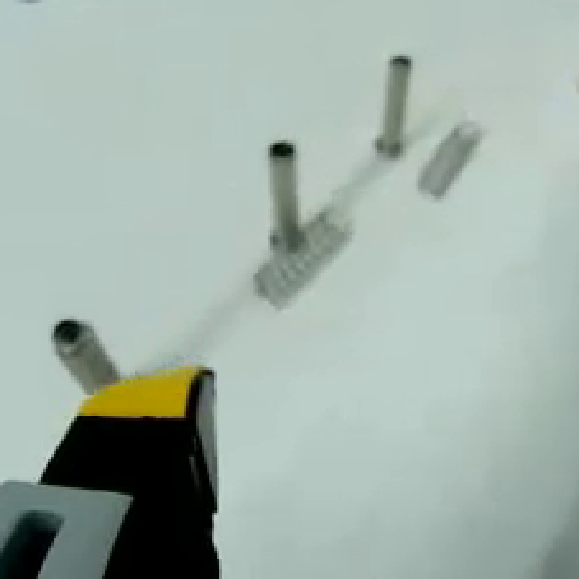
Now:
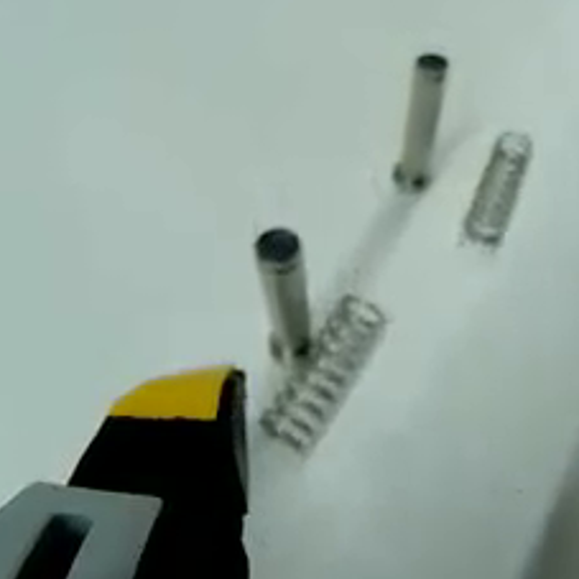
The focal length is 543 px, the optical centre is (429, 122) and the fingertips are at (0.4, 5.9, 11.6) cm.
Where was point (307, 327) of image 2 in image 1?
[296, 218]
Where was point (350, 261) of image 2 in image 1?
[333, 195]
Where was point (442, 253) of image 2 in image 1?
[400, 199]
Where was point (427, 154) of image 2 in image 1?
[398, 129]
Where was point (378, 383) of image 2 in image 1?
[341, 275]
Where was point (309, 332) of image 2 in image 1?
[297, 223]
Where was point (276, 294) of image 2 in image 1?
[278, 191]
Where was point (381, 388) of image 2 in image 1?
[340, 274]
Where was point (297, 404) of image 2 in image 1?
[281, 275]
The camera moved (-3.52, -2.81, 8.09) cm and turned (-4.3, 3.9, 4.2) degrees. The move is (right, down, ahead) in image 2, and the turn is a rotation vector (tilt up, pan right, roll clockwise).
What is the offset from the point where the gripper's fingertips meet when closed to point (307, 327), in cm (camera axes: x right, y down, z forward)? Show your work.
Same point in image 1: (296, 218)
Lens distortion: noticeable, but triangulation still works here
Without the rotation = (296, 218) rotated by (4.3, -3.9, -4.2) degrees = (264, 189)
Shift in y = 189 - 327 = -138 px
Pixels from centre = 189 - 122 = 67 px
Depth = (focal length * move down - pixels from centre * move ahead) / shift = (543 * (-2.81) - 67 * 8.09) / (-138) = (-1525.83 - 542.03) / (-138) = -2067.86 / (-138) = 15.0 cm
Right of the camera ~ -3.6 cm
Down from the camera ~ 6.1 cm
From the fingertips = (right, down, depth) - fingertips = (-3.6, 6.1, 15.0) - (0.4, 5.9, 11.6) = (-4.0, 0.2, 3.4) cm
Between the fingers? no
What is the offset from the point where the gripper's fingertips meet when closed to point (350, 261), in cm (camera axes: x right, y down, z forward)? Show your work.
Same point in image 1: (333, 195)
Lens distortion: small
Without the rotation = (333, 195) rotated by (4.3, -3.9, -4.2) degrees = (299, 163)
Shift in y = 163 - 261 = -98 px
Pixels from centre = 163 - 122 = 41 px
Depth = (focal length * move down - pixels from centre * move ahead) / shift = (543 * (-2.81) - 41 * 8.09) / (-98) = (-1525.83 - 331.69) / (-98) = -1857.52 / (-98) = 19.0 cm
Right of the camera = (x - centre x) * depth / focal length = (350 - 429) * 19.0 / 543 = -2.8 cm
Down from the camera = (y - centre y) * depth / focal length = (261 - 122) * 19.0 / 543 = 4.9 cm
From the fingertips = (right, down, depth) - fingertips = (-2.8, 4.9, 19.0) - (0.4, 5.9, 11.6) = (-3.2, -1.0, 7.4) cm
Between the fingers? no
